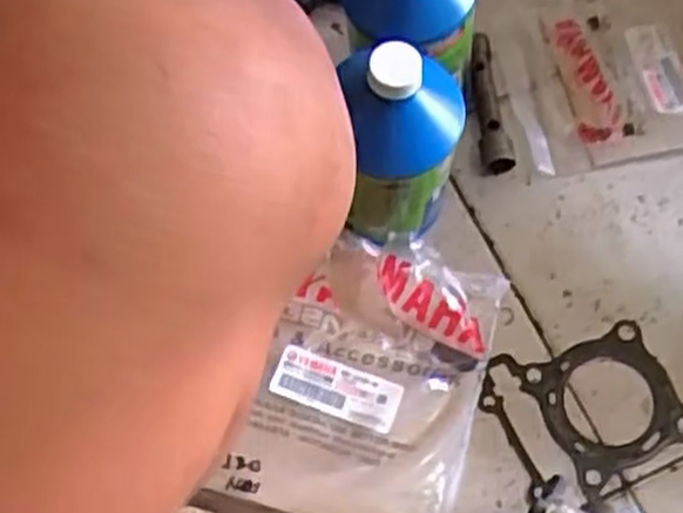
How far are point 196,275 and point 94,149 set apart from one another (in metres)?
0.036

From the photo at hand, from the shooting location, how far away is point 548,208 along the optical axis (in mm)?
682

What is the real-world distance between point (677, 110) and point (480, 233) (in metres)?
0.187

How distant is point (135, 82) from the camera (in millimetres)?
196

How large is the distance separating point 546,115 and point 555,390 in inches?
8.59

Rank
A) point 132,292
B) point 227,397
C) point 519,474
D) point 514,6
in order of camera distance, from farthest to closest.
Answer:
point 514,6, point 519,474, point 227,397, point 132,292

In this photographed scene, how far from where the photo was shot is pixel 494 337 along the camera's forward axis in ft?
2.081

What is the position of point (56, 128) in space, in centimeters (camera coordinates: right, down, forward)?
(-5.7, -2.6, 19.3)

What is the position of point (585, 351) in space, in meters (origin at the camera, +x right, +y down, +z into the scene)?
(0.168, 0.065, 0.634)

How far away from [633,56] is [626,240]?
16.6 cm

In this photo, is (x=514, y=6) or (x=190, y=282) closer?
(x=190, y=282)

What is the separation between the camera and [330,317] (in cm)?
62.7

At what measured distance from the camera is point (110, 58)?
197mm

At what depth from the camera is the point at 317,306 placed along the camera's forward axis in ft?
2.048

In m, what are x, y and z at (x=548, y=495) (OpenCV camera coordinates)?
(0.118, 0.136, 0.522)

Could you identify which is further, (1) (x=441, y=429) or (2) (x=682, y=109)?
(2) (x=682, y=109)

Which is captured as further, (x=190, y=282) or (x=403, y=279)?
(x=403, y=279)

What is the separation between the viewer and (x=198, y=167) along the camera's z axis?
0.655 feet

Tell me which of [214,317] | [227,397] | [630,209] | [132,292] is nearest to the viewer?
[132,292]

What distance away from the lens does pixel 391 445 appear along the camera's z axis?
1.984ft

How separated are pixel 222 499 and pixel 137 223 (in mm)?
431

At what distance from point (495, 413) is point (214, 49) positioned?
0.460m

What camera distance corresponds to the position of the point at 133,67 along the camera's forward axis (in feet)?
0.645
